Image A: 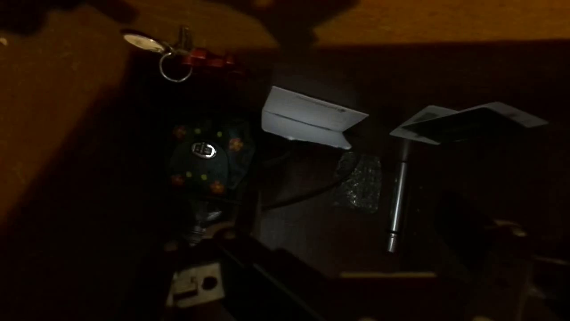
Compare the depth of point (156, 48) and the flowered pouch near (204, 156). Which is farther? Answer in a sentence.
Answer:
Of point (156, 48) and the flowered pouch near (204, 156), the camera is farther from the flowered pouch near (204, 156).
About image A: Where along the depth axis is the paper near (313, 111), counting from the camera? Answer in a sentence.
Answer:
The paper near (313, 111) appears at a camera distance of 31.5 cm.
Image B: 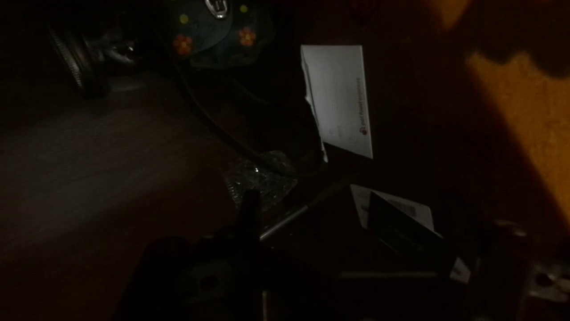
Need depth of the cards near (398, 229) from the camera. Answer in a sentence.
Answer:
Seen from the camera, the cards near (398, 229) lie at a depth of 28.2 cm.
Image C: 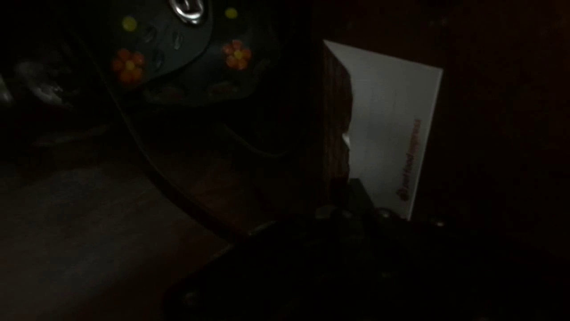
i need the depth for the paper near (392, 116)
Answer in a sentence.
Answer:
The camera depth at the paper near (392, 116) is 15.4 cm.
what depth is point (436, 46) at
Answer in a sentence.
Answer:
The depth of point (436, 46) is 12.6 cm.
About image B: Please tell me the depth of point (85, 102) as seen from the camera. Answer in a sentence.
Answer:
Point (85, 102) is at a depth of 32.8 cm.
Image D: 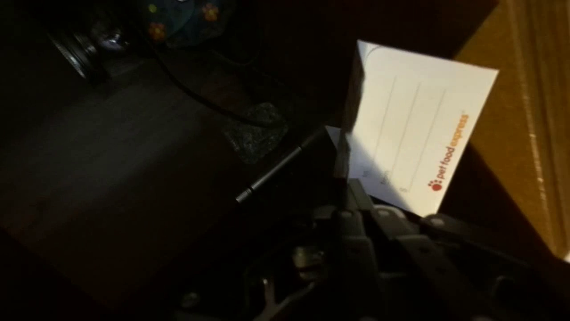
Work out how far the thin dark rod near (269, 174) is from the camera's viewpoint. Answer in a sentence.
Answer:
The thin dark rod near (269, 174) sits 46.9 cm from the camera.
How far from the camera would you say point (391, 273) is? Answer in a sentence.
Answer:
The camera is separated from point (391, 273) by 9.8 cm.
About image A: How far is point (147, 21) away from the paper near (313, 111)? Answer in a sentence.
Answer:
The 3D distance between point (147, 21) and the paper near (313, 111) comes to 15.9 cm.
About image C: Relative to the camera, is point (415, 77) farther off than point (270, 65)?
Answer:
No
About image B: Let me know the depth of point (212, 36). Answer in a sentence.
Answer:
From where the picture was taken, point (212, 36) is about 24.5 cm away.
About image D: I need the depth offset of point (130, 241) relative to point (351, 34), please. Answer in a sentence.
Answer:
The camera's distance to point (130, 241) is greater than its distance to point (351, 34) by 21.8 cm.
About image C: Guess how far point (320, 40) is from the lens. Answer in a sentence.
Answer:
The camera is separated from point (320, 40) by 17.2 cm.
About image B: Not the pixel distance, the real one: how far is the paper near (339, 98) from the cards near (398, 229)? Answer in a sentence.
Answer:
The distance from the paper near (339, 98) to the cards near (398, 229) is 12.4 cm.
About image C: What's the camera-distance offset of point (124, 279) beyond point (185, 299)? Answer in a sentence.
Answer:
Depth-wise, point (124, 279) exceeds point (185, 299) by 18.0 cm.
